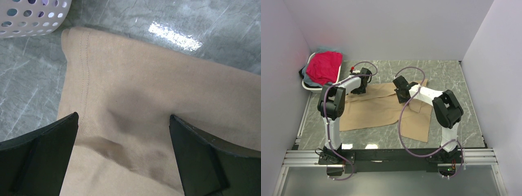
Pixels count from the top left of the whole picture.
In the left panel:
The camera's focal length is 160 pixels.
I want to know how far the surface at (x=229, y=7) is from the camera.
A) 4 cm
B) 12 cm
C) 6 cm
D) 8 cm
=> B
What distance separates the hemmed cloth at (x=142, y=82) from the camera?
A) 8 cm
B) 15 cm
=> B
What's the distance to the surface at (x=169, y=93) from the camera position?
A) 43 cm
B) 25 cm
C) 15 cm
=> C
